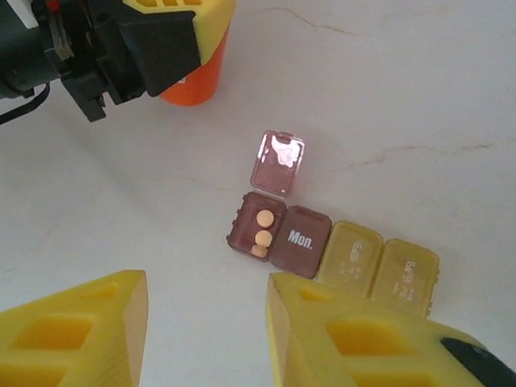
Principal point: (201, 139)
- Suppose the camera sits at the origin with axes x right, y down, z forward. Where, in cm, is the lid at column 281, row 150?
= (5.0, 0.7, 26.6)
